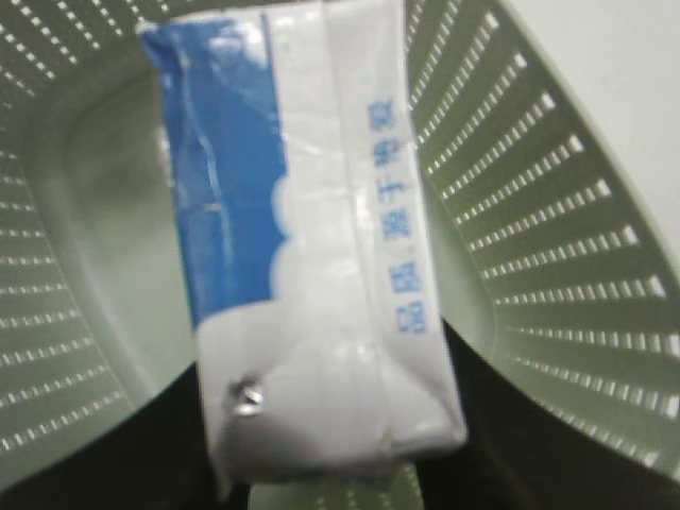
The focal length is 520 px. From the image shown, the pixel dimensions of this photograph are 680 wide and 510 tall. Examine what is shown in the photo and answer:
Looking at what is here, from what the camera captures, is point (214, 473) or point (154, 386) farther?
point (154, 386)

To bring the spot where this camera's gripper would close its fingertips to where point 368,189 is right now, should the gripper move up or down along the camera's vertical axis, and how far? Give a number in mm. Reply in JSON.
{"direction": "up", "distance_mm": 32}

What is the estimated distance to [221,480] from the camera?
6.7 cm

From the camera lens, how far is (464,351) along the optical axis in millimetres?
95

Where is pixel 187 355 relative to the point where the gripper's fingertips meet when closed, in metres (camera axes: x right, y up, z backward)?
(-0.068, -0.028, -0.112)

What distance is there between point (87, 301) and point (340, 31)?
210 mm

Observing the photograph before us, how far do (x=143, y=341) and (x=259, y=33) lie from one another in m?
0.20

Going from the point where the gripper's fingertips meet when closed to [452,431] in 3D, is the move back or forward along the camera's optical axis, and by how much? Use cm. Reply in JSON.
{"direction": "back", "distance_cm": 5.2}

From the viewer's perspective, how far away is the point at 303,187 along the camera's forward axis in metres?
0.07

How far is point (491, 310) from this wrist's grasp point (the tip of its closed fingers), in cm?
12.8

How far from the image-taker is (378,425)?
66mm

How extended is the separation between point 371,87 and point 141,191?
0.664 feet

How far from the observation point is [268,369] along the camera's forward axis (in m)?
0.07

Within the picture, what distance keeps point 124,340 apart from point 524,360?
0.17m

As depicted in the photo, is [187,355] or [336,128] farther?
[187,355]

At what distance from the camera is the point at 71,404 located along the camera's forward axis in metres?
0.20

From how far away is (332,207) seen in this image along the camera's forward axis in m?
0.07

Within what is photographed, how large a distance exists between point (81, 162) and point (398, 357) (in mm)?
233

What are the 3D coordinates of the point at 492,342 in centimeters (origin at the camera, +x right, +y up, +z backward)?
(6.5, -4.6, -22.7)

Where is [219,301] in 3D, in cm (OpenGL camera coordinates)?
(-1.5, -0.8, -6.5)

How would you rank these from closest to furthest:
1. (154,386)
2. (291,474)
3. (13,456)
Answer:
(291,474), (13,456), (154,386)

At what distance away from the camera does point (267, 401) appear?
0.07 m

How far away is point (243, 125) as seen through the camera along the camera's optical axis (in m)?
0.07

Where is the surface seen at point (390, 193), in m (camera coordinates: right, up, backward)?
(0.007, 0.006, -0.072)

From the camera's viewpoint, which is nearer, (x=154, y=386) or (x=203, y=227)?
(x=203, y=227)

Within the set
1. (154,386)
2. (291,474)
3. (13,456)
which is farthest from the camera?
(154,386)
